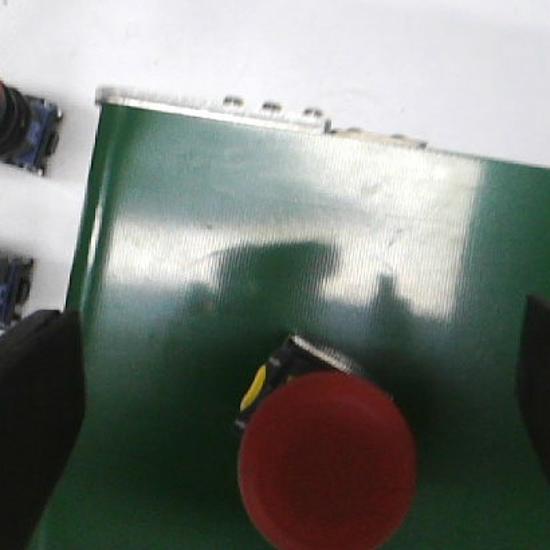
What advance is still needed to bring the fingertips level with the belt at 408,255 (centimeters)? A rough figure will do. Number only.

10

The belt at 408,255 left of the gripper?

No.

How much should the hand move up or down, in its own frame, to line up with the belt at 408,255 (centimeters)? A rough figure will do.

down 2

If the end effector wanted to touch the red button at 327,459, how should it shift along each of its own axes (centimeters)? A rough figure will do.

right 1, down 3, forward 2

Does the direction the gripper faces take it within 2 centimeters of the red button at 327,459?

No.

